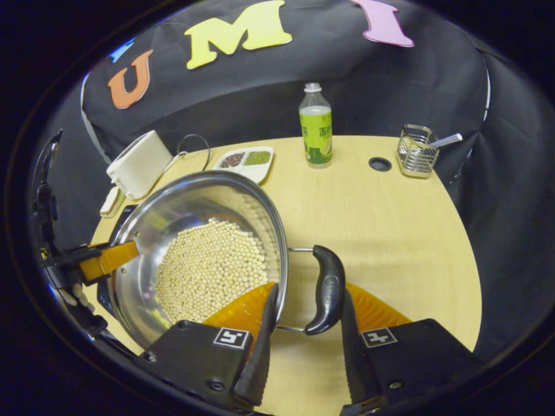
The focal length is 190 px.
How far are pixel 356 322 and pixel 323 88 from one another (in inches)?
25.28

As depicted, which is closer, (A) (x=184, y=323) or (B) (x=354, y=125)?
(A) (x=184, y=323)

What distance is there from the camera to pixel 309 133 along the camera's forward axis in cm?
34.5

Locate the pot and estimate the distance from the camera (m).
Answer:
[187,202], 0.249 m

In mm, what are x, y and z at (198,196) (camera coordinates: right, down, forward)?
(-110, -19, 242)

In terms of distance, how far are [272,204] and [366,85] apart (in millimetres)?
583

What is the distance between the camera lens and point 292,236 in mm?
318

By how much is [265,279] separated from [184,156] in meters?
0.629

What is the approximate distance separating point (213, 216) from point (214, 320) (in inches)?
7.40

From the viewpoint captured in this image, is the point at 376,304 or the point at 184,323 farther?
the point at 376,304

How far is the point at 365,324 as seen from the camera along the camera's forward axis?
0.235 feet

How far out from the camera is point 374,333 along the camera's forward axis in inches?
2.27

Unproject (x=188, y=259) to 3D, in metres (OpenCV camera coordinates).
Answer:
(-0.127, 0.079, 0.231)

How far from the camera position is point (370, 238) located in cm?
27.9

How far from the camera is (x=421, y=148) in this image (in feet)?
0.964

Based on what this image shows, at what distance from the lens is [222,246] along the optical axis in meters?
0.230

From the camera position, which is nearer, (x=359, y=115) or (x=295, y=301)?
(x=295, y=301)

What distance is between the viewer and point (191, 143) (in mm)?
627
